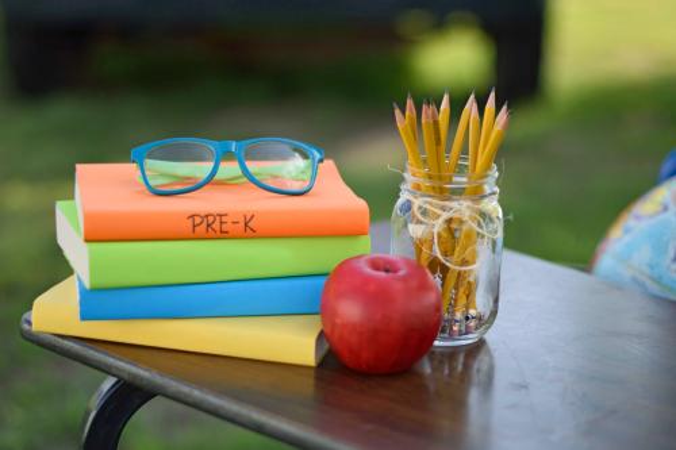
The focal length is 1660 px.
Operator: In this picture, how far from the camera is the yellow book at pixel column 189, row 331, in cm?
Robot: 118.8 cm
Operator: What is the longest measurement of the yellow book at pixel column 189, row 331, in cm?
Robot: 21.2 cm
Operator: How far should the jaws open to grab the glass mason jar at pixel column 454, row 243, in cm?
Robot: 8.1 cm
